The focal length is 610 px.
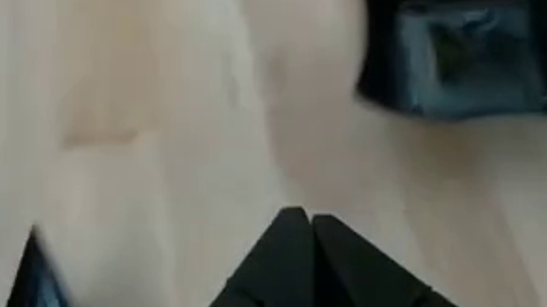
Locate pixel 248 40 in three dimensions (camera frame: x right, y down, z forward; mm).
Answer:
(-11, -50, 264)

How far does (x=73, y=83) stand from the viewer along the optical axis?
26.7cm

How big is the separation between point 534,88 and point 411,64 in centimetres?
4.9

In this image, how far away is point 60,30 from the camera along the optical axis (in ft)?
0.912

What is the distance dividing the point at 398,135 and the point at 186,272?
0.097 meters

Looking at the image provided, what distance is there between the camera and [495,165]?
9.07 inches

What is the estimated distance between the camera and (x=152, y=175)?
24.6 centimetres

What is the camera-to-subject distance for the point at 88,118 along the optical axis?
25.9 centimetres

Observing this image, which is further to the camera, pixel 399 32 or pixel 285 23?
pixel 285 23

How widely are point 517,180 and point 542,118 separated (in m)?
0.028

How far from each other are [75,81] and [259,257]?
20.7 cm

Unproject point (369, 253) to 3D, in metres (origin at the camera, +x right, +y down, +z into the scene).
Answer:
(0.014, 0.014, 0.088)

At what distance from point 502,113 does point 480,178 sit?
0.026 m

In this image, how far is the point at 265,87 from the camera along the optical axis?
0.254 meters

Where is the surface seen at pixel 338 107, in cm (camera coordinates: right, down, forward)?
(2.6, -1.9, 24.7)

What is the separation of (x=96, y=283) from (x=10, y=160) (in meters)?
0.069

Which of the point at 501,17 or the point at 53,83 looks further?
the point at 53,83

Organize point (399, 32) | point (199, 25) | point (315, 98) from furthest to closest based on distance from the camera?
point (199, 25)
point (315, 98)
point (399, 32)

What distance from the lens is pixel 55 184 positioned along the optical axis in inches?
9.85

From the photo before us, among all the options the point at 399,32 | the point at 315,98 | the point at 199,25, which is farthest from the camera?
the point at 199,25

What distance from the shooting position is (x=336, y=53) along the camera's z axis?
0.256 m

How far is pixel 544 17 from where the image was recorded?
241 mm

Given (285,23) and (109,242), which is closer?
(109,242)
